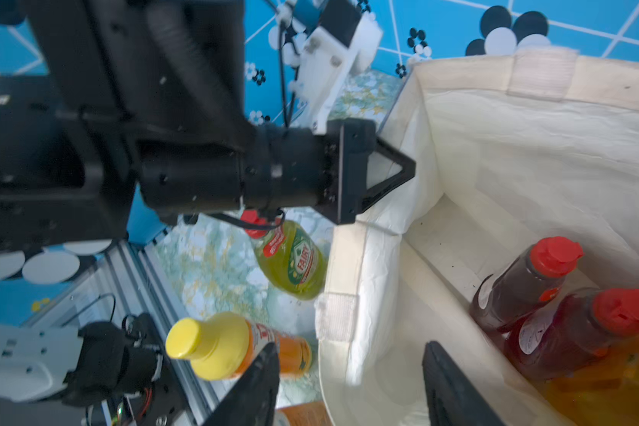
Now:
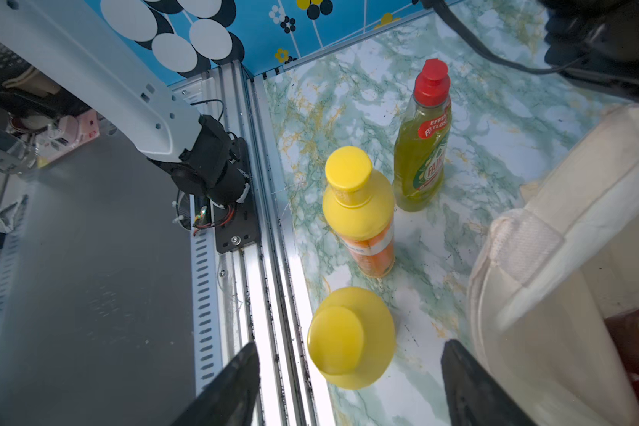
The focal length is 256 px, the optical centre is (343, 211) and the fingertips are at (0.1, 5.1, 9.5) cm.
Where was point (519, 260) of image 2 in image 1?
[337, 327]
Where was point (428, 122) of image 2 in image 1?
[268, 245]
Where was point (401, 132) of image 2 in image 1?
[257, 257]
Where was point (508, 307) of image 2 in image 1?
[351, 362]
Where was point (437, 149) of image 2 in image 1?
[293, 251]
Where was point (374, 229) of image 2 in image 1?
[235, 361]
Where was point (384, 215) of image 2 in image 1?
[237, 346]
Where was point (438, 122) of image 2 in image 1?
[276, 240]
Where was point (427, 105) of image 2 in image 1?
[258, 238]
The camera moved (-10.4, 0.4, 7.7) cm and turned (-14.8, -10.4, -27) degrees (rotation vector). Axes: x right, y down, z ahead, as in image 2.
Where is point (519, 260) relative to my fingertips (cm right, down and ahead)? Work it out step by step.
Same point in image 1: (337, 327)
Lens distortion: small
Without the rotation = (337, 327) rotated by (14.8, 10.4, 27) degrees = (347, 252)
Shift in x = 347 - 519 = -172 px
Pixels from centre = 347 - 343 = 4 px
Depth = (focal length * move right - pixels from centre * move ahead) / shift = (256 * (-10.4) - 4 * 7.7) / (-172) = (-2662.4 - 30.8) / (-172) = -2693.2 / (-172) = 15.7 cm
Right of the camera: about 10.7 cm
Down from the camera: about 2.8 cm
Offset = (right, down, depth) - fingertips = (10.7, 2.8, 15.7) - (0.1, 5.1, 9.5) = (10.6, -2.3, 6.2) cm
Between the fingers? no
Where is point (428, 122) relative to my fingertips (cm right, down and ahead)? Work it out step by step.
Same point in image 1: (268, 245)
Lens distortion: small
Without the rotation = (268, 245) rotated by (14.8, 10.4, 27) degrees = (323, 154)
Shift in x = 323 - 428 = -105 px
Pixels from centre = 323 - 343 = -20 px
Depth = (focal length * move right - pixels from centre * move ahead) / shift = (256 * (-10.4) - (-20) * 7.7) / (-105) = (-2662.4 - (-154)) / (-105) = -2508.4 / (-105) = 23.9 cm
Right of the camera: about 7.9 cm
Down from the camera: about -7.7 cm
Offset = (right, down, depth) - fingertips = (7.9, -7.7, 23.9) - (0.1, 5.1, 9.5) = (7.8, -12.8, 14.4) cm
Between the fingers? no
